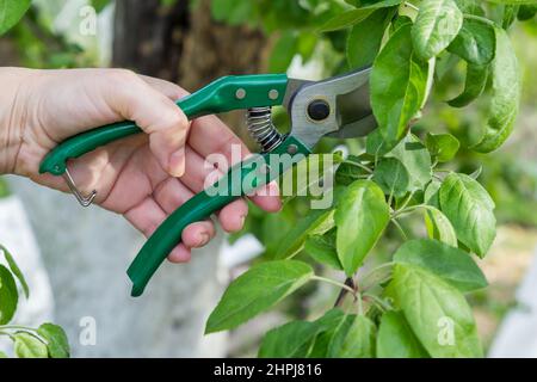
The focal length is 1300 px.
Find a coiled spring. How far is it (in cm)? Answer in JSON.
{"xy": [263, 128], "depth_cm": 76.2}
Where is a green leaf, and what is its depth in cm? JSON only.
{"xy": [501, 96], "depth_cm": 65.8}
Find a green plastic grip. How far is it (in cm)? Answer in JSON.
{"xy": [190, 105], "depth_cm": 75.2}
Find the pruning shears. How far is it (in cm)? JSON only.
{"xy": [223, 97], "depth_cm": 74.6}
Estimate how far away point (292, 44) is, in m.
1.04
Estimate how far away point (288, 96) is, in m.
0.75
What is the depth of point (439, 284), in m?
0.62
